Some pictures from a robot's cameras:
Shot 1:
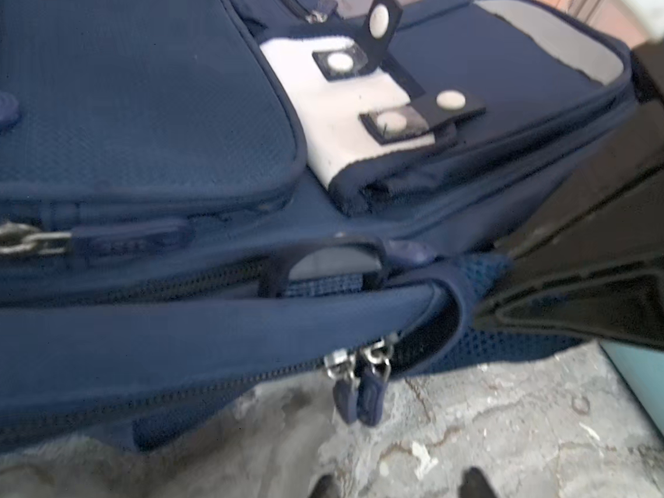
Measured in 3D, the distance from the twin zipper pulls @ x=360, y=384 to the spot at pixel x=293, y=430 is 2.3 inches.
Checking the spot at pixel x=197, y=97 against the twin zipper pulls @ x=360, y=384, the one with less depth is the twin zipper pulls @ x=360, y=384.
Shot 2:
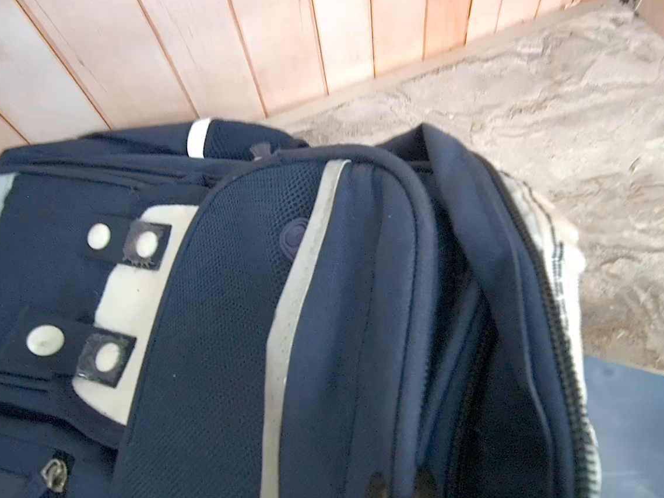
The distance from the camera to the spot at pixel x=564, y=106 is 16.6 inches.
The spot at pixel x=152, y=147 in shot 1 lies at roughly 5.2 inches from the camera.
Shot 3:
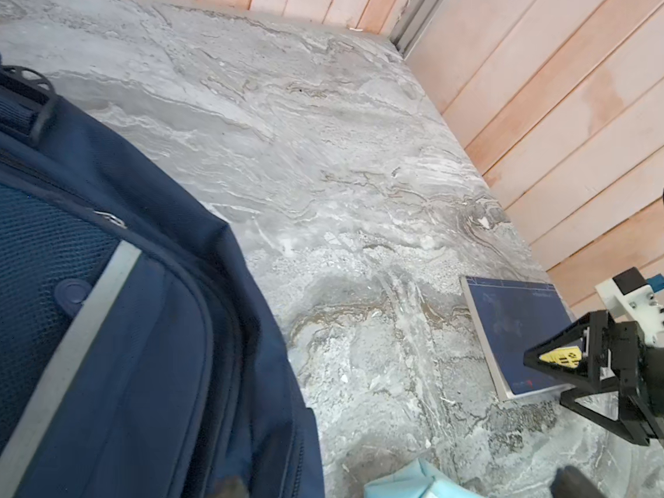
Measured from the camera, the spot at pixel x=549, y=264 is 23.6 inches away.
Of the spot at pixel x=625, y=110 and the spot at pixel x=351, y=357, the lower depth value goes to the spot at pixel x=351, y=357.
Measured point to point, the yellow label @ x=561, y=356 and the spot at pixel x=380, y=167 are 10.7 inches apart.
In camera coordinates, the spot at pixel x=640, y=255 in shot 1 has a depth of 3.2 inches.
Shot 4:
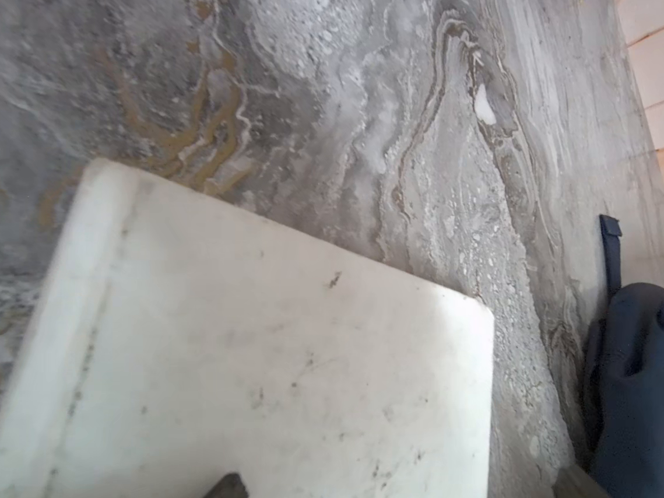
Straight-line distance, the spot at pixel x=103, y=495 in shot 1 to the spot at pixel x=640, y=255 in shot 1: 7.0 inches.
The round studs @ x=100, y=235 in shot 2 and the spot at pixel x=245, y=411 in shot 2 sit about 6.4 inches from each other.
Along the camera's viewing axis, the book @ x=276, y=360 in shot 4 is 4.2 inches out.
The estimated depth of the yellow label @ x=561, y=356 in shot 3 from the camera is 13.1 inches.
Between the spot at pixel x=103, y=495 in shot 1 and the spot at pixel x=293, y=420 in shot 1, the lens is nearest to the spot at pixel x=103, y=495 in shot 1.
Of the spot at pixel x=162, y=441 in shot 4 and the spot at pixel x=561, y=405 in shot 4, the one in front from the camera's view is the spot at pixel x=162, y=441 in shot 4.
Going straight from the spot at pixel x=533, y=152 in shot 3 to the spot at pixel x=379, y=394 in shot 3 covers 18.3 inches.
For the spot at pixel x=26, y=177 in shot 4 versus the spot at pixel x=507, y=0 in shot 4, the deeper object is the spot at pixel x=507, y=0 in shot 4.
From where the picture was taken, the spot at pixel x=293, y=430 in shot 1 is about 6.5 inches away.
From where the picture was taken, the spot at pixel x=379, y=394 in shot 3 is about 12.1 inches away.
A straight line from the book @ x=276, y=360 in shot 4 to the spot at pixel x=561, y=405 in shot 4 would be 8.0 inches long.
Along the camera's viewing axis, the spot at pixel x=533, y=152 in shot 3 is 22.8 inches out.
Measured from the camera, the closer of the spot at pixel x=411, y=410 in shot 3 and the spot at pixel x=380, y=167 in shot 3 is the spot at pixel x=411, y=410 in shot 3.
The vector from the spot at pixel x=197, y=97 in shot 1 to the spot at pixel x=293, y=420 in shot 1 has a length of 4.9 inches.
